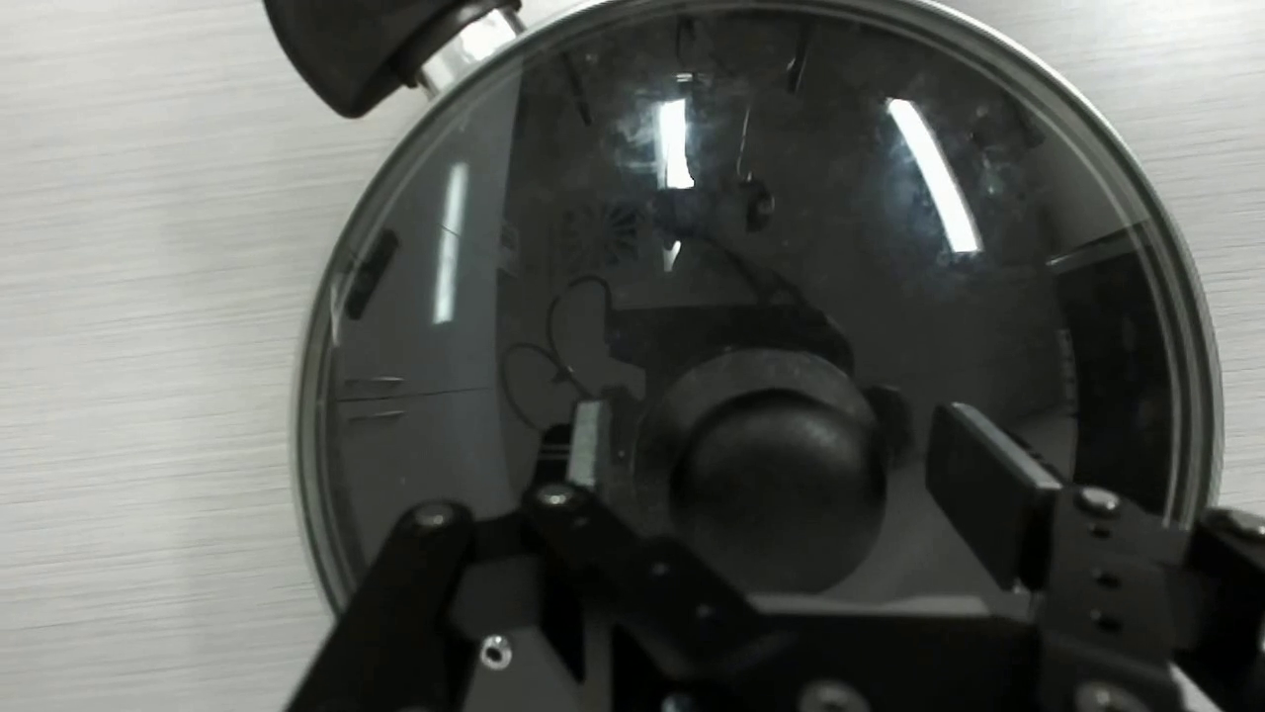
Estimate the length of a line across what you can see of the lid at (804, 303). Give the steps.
Real span: about 24.4 cm
Edges: (317, 303), (1199, 303)
Span in the image = 1199 - 317 = 882 px
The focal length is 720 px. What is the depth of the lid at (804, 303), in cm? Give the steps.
Distance from the camera = focal length * real span / span in the image = 720 * 24.4 / 882 = 19.9 cm
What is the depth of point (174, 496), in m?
0.320
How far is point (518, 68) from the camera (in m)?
0.197
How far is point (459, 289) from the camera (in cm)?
20.6
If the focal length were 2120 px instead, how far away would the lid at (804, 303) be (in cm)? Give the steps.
Distance from the camera = focal length * real span / span in the image = 2120 * 24.4 / 882 = 58.6 cm
